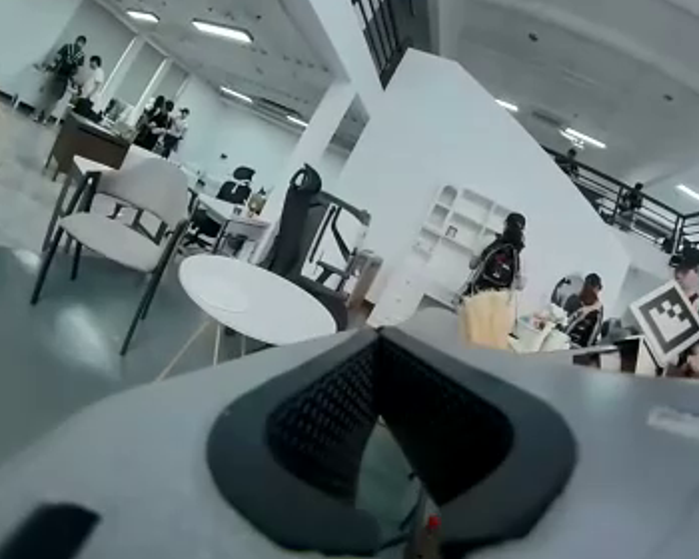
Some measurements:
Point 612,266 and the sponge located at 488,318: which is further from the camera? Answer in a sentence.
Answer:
When point 612,266 and the sponge located at 488,318 are compared by camera distance, the farther is point 612,266.
